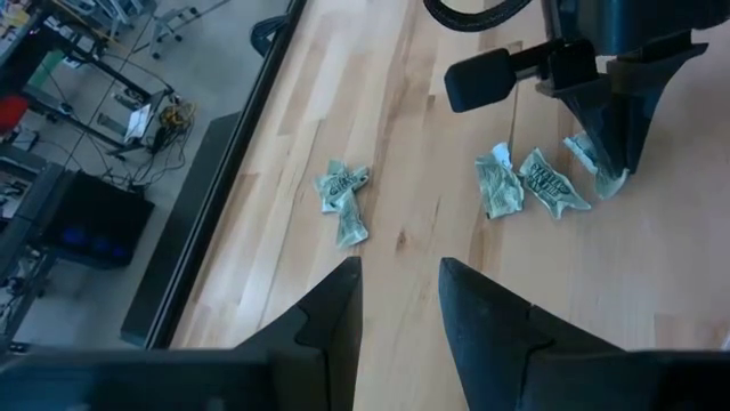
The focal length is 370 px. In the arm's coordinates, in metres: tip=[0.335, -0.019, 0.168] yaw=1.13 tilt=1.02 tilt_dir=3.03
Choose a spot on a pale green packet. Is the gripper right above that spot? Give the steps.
Pale green packet: at (578, 143)
Where the gripper would land: (509, 369)
Gap right in the image ≈ 0.082 m
Gap up in the image ≈ 0.140 m
Image right, in the arm's axes = (cos(yaw), sin(yaw)) = (cos(1.13), sin(1.13)) = (0.427, 0.904)
Image up, in the arm's axes = (-sin(yaw), cos(yaw)) = (-0.904, 0.427)
Move = gap right × image right + gap up × image up = 0.082 × (0.427, 0.904) + 0.140 × (-0.904, 0.427) = (-0.092, 0.134) m
New position = tip + move = (0.335, -0.019) + (-0.092, 0.134) = (0.243, 0.115) m
Length of the move = √((-0.092)² + 0.134²) = 0.163 m
Lined up (within 0.02 m)? 0.163 ≥ 0.02, so no
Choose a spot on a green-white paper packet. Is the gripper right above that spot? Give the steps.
Green-white paper packet: at (551, 186)
Where the gripper would land: (509, 369)
Gap right in the image ≈ 0.056 m
Gap up in the image ≈ 0.111 m
Image right, in the arm's axes = (cos(yaw), sin(yaw)) = (cos(1.13), sin(1.13)) = (0.427, 0.904)
Image up, in the arm's axes = (-sin(yaw), cos(yaw)) = (-0.904, 0.427)
Move = gap right × image right + gap up × image up = 0.056 × (0.427, 0.904) + 0.111 × (-0.904, 0.427) = (-0.076, 0.098) m
New position = tip + move = (0.335, -0.019) + (-0.076, 0.098) = (0.259, 0.079) m
Length of the move = √((-0.076)² + 0.098²) = 0.124 m
Lined up (within 0.02 m)? 0.124 ≥ 0.02, so no
